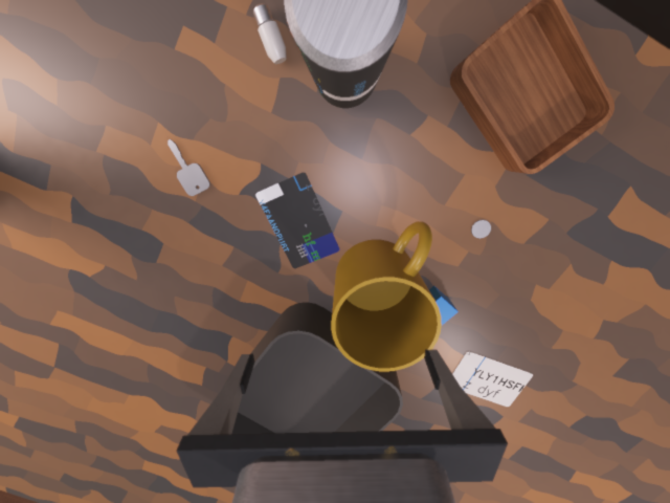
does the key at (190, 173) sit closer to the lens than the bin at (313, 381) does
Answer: Yes
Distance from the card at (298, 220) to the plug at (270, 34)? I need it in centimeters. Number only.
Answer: 15
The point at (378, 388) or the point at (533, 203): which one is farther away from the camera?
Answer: point at (378, 388)
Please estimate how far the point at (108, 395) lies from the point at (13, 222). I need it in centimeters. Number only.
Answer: 23
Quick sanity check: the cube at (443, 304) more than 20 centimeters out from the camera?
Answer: Yes
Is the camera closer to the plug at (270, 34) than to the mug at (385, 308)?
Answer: Yes
